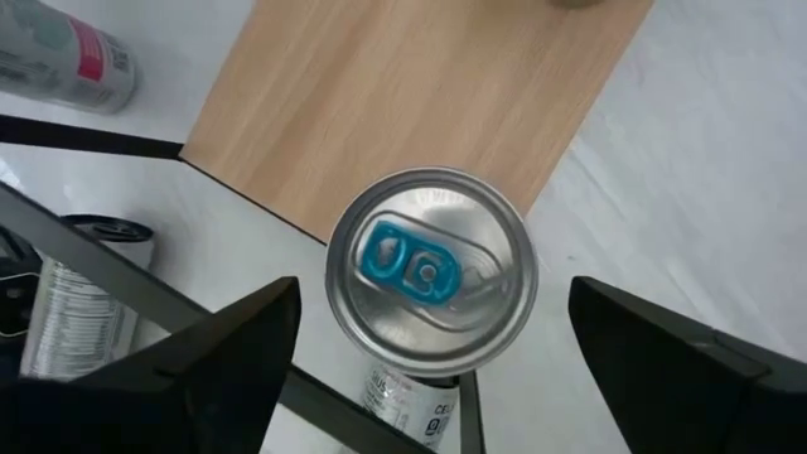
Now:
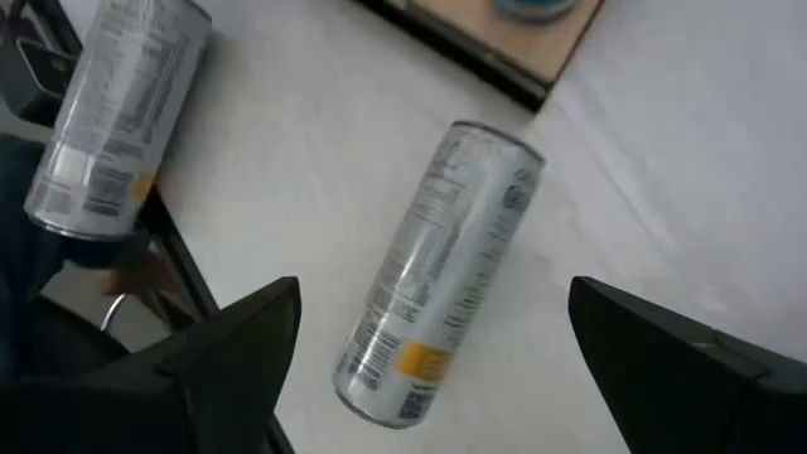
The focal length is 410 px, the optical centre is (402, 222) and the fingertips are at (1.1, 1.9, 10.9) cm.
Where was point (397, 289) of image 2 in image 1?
out of view
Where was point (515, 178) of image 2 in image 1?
[436, 413]
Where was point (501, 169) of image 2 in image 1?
[422, 408]
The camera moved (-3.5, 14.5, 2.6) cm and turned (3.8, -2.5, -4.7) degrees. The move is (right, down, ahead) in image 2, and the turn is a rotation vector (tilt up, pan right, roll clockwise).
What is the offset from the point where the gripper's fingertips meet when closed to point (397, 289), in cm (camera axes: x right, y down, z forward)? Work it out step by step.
Match in image 1: out of view, so can't triangulate
Estimated depth ≈ 20.2 cm
Right of the camera = (x - centre x) · depth / focal length = (397 - 402) · 20.2 / 410 = -0.2 cm
Down from the camera = (y - centre y) · depth / focal length = (289 - 222) · 20.2 / 410 = 3.3 cm
Offset = (right, down, depth) - fingertips = (-0.2, 3.3, 20.2) - (1.1, 1.9, 10.9) = (-1.3, 1.4, 9.3) cm
Between the fingers? no
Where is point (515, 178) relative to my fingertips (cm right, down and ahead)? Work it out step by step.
Match in image 1: (436, 413)
Lens distortion: small
With the camera's turn undone = (436, 413) rotated by (-3.8, 2.5, 4.7) degrees = (438, 451)
Disparity in y = 451 - 178 = 273 px
Pixels from centre = 451 - 222 = 229 px
Depth = (focal length · move down - pixels from centre · move ahead) / disparity = (410 · 14.5 - 229 · 2.6) / 273 = (5945 - 595.4) / 273 = 5349.6 / 273 = 19.6 cm
Right of the camera = (x - centre x) · depth / focal length = (515 - 402) · 19.6 / 410 = 5.4 cm
Down from the camera = (y - centre y) · depth / focal length = (178 - 222) · 19.6 / 410 = -2.1 cm
Offset = (right, down, depth) - fingertips = (5.4, -2.1, 19.6) - (1.1, 1.9, 10.9) = (4.3, -4.0, 8.7) cm
Between the fingers? no
